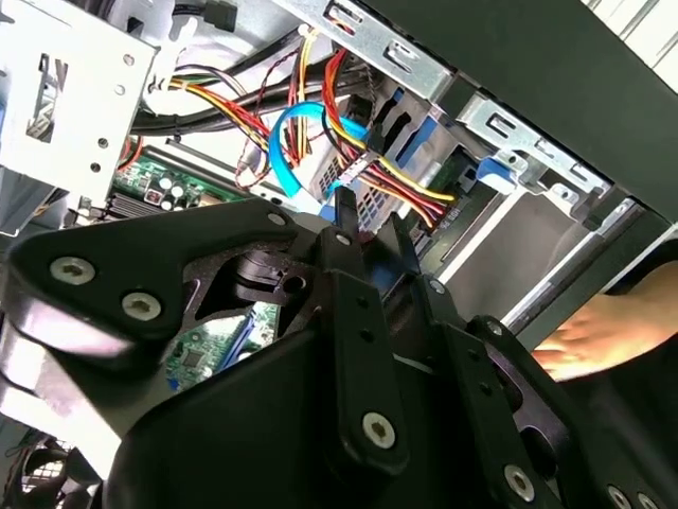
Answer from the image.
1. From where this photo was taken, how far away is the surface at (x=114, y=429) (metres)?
Somewhere near 0.061 m.
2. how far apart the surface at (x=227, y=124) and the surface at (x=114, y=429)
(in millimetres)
approx 221 mm
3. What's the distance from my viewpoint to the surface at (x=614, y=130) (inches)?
I'd estimate 6.2 in.
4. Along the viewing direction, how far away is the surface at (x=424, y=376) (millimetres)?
About 91 mm from the camera.
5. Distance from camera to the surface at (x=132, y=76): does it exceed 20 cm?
no
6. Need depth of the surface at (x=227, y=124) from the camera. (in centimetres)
Looks like 25.3 cm.
